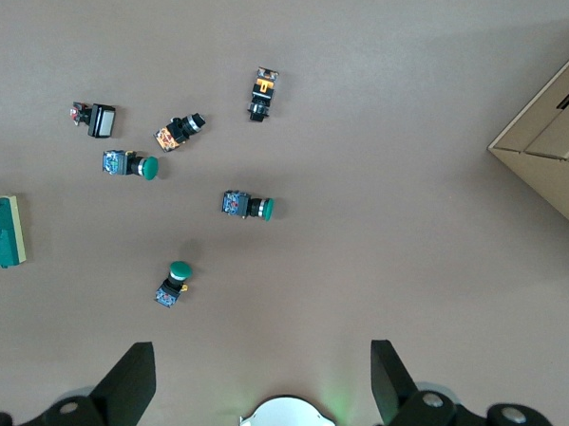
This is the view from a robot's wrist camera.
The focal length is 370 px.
In camera coordinates, the point at (208,377) has a depth of 71 centimeters.
Going straight from the point at (354,79) to the point at (168,112) covers 29 centimeters.
The camera sees the point at (292,369) at a depth of 69 centimeters.
Of the point at (354,79) and the point at (532,313), the camera is farther from the point at (532,313).
The point at (517,245) appears at a camera distance of 61 centimeters.
